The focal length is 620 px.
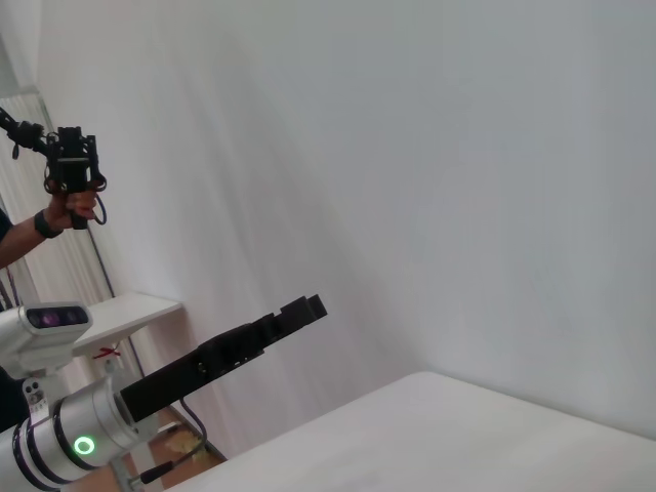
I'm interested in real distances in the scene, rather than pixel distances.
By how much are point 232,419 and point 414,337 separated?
101.3 centimetres

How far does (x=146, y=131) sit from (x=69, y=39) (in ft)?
2.003

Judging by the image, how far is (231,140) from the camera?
120.4 centimetres

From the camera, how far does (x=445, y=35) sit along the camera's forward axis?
2.178 ft

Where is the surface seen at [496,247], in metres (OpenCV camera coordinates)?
(0.182, 0.000, 0.700)

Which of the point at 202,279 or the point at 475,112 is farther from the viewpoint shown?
the point at 202,279

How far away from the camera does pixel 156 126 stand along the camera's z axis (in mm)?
1558

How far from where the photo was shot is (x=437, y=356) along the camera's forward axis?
2.823 feet

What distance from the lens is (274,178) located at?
1102 mm

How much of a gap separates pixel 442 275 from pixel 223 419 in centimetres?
121.8

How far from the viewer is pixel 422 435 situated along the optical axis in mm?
728

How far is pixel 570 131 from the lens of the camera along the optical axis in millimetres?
576

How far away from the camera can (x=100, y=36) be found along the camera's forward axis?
1.708m

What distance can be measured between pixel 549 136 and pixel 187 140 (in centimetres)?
98.2

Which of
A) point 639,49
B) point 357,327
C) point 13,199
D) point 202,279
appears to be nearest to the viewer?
point 639,49

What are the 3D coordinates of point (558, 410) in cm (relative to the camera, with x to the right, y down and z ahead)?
(25.1, 18.3, 70.5)

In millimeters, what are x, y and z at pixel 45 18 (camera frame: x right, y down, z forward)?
(-999, -790, 2162)

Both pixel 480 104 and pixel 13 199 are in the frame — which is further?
pixel 13 199

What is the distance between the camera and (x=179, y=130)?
4.677ft

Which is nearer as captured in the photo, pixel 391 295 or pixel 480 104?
pixel 480 104

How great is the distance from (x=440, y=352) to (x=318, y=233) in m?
0.299

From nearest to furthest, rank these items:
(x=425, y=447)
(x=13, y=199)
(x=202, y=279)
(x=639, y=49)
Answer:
(x=639, y=49) < (x=425, y=447) < (x=202, y=279) < (x=13, y=199)

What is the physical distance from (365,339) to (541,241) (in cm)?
43.0
